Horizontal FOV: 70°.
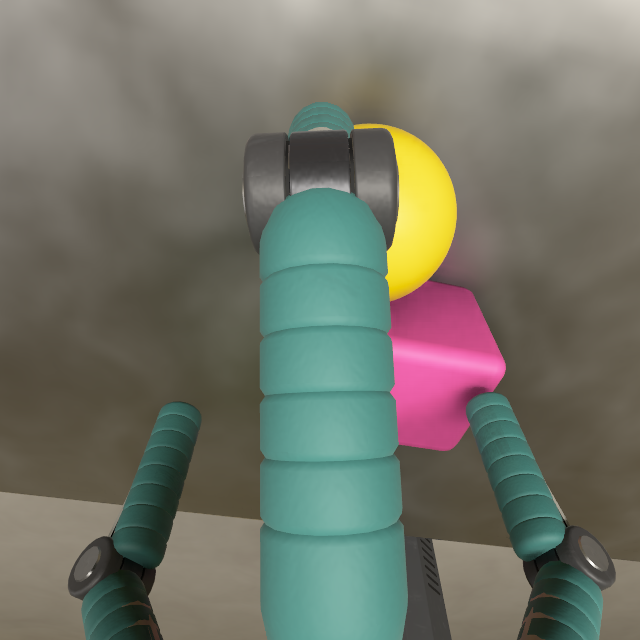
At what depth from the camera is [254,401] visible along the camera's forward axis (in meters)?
0.230

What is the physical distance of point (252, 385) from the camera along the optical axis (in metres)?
0.223

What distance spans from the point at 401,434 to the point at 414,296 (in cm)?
5.1

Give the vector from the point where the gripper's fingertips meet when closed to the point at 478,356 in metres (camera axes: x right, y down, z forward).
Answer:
(0.049, 0.006, 0.016)

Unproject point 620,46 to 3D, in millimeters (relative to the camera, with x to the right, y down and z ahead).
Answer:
(89, -81, 134)

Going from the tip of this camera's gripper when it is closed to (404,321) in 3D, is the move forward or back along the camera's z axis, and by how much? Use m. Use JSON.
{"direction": "forward", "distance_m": 0.020}

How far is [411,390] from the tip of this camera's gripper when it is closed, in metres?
0.039

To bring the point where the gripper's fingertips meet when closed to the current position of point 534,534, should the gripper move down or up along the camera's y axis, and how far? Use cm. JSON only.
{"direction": "down", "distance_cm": 4.6}

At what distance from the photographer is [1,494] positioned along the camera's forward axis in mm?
1824

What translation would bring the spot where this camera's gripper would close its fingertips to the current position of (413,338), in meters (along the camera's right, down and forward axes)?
(0.027, 0.000, 0.014)

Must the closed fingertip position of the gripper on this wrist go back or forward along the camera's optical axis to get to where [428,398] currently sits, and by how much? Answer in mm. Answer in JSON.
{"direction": "forward", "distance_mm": 22}

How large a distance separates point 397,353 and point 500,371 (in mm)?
36

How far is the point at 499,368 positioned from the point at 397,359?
1.37 inches

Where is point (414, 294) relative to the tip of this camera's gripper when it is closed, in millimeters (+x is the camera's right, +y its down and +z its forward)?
(32, -15, 36)

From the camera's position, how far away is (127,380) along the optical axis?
0.220 metres

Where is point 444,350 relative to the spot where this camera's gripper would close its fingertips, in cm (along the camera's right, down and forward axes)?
(3.7, 0.4, 1.4)

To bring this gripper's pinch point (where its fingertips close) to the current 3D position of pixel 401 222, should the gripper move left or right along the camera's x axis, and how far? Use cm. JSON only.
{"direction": "right", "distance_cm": 1.8}

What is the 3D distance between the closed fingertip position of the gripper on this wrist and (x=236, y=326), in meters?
0.078

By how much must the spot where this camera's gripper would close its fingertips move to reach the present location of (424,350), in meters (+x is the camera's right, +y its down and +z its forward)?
(0.031, 0.004, 0.012)

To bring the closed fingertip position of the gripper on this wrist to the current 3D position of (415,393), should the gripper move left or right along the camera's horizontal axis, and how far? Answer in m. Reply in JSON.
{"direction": "right", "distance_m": 0.029}
